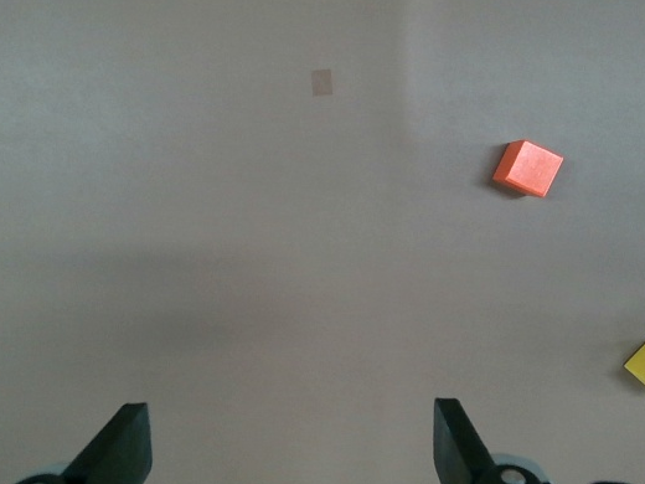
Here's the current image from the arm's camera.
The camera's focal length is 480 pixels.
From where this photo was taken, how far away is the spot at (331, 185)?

The depth is 58.1 centimeters.

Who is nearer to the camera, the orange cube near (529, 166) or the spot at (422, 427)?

The orange cube near (529, 166), by the look of it.

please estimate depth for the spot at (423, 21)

Roughly 55.0 centimeters from the viewpoint.

